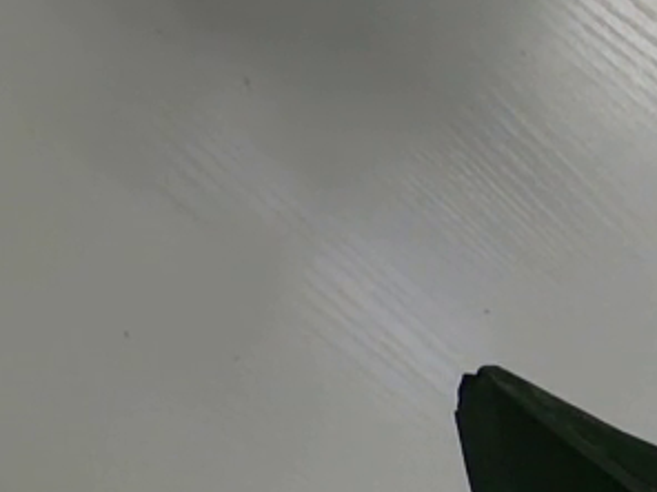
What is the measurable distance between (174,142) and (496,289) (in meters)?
0.11

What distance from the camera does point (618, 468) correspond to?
10.1 cm

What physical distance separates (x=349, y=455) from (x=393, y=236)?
93mm

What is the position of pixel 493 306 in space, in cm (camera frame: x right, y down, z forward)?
(5.2, 2.0, 29.2)

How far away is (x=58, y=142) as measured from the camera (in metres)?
0.28

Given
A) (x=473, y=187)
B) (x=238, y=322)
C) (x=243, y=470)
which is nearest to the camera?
(x=473, y=187)

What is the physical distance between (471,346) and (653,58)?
0.348 ft

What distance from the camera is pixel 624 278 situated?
0.925ft

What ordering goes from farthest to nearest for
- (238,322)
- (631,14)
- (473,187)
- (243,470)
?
(243,470), (238,322), (473,187), (631,14)

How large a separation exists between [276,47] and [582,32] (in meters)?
0.09

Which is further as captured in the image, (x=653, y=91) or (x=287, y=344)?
(x=287, y=344)

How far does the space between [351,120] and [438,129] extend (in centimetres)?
2.6

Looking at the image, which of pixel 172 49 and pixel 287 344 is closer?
pixel 172 49

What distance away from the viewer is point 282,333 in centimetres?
30.8

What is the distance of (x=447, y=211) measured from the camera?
279 mm

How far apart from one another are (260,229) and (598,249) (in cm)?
10.5

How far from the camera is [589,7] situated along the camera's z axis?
0.25 metres

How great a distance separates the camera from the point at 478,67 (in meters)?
0.26

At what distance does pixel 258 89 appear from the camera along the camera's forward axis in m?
0.27

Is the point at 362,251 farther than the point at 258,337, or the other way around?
the point at 258,337

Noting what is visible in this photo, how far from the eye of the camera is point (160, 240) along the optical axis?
29.7cm

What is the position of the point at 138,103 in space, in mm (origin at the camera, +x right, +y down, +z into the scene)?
(-61, -46, 275)

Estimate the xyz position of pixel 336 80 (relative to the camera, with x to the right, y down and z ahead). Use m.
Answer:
(0.002, -0.049, 0.264)
